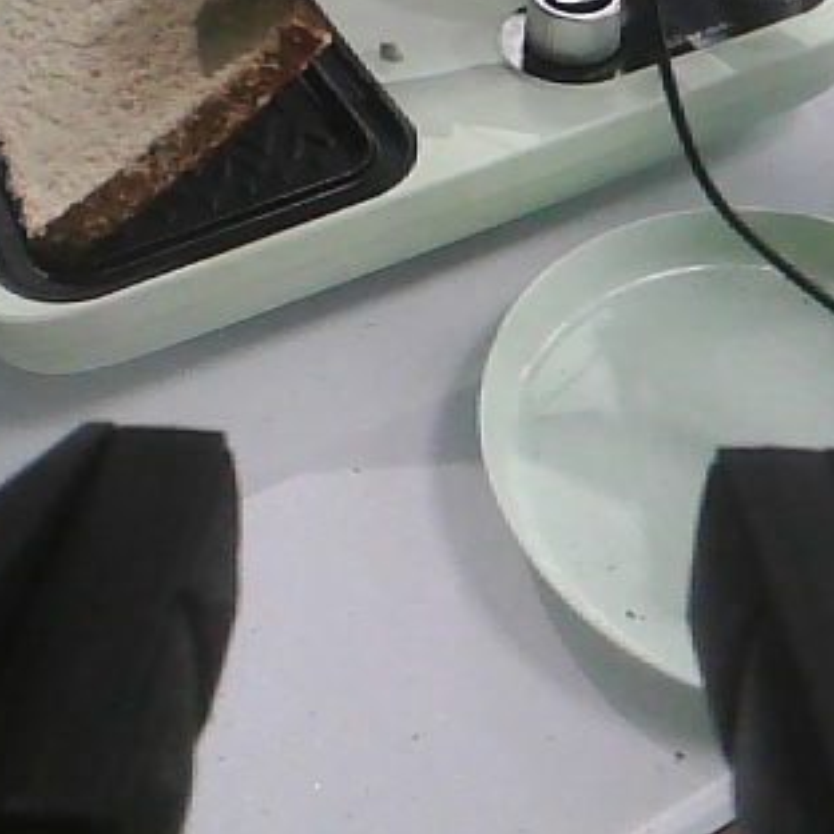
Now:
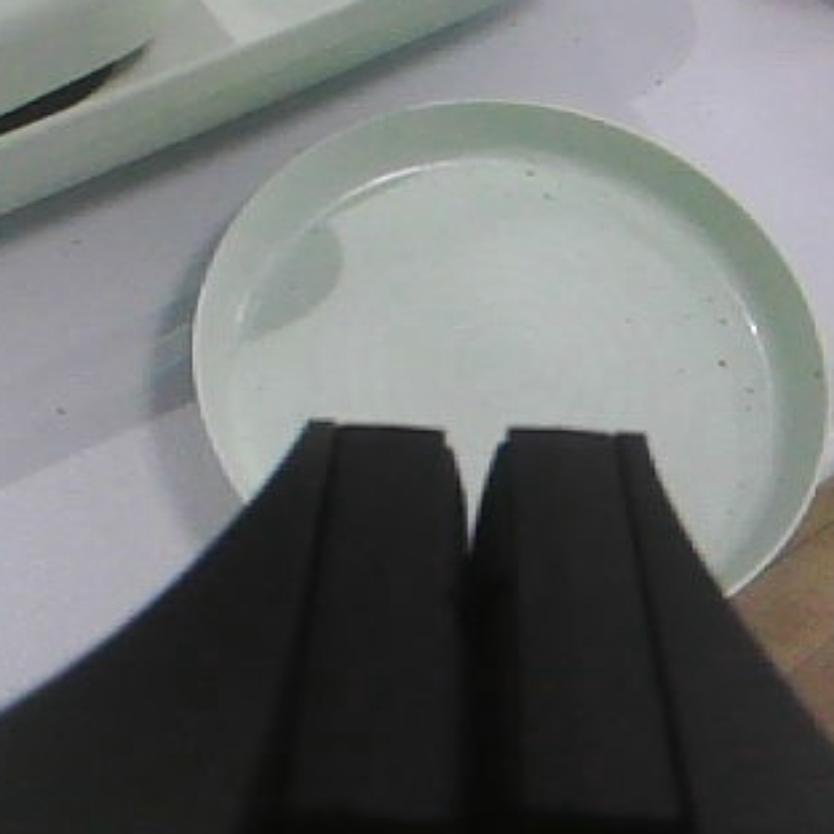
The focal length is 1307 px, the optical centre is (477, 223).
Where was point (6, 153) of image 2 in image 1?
[324, 233]
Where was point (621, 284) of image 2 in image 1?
out of view
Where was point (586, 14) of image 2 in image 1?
out of view
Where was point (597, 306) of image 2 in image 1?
out of view
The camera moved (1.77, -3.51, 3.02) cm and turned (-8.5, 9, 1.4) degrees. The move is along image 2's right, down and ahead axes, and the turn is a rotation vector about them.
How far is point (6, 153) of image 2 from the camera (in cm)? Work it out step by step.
Same point in image 1: (324, 233)
Lens distortion: small
Without the rotation = (324, 233) rotated by (8.5, -9, -1.4) degrees = (105, 41)
Shift in y = 41 − 153 = -112 px
Pixels from centre = 41 − 223 = -182 px
Depth = (focal length × move down − pixels from centre × move ahead) / shift = (1307 × (-3.51) − (-182) × 3.02) / (-112) = (-4587.57 − (-549.64)) / (-112) = -4037.93 / (-112) = 36.1 cm
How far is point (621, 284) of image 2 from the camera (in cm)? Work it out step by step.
Same point in image 1: out of view, so can't triangulate
Depth by eye ≈ 41.9 cm
